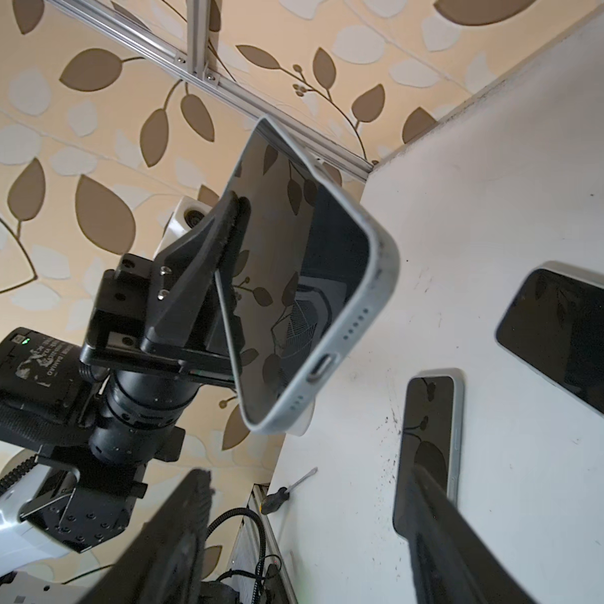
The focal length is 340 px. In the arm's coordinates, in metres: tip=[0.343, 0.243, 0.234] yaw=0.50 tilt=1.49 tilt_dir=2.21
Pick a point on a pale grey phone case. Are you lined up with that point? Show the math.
Pale grey phone case: pixel (378, 272)
Where the gripper would land if lowered straight down: right of the picture
Gap right in the picture ≈ 0.055 m, after correcting for the viewing angle (in raw pixels, the point is left of the landing spot)
Gap up in the picture ≈ 0.023 m
Picture right, in the arm's axes = (cos(yaw), sin(yaw)) = (cos(0.50), sin(0.50)) = (0.878, 0.479)
Picture up, in the arm's axes = (-sin(yaw), cos(yaw)) = (-0.479, 0.878)
Move = gap right · picture right + gap up · picture up = 0.055 · (0.878, 0.479) + 0.023 · (-0.479, 0.878) = (0.037, 0.047) m
Goal = tip + move = (0.343, 0.243) + (0.037, 0.047) = (0.380, 0.290) m
Length of the move = √(0.037² + 0.047²) = 0.060 m
Lined up (within 0.02 m)? 0.060 ≥ 0.02, so no
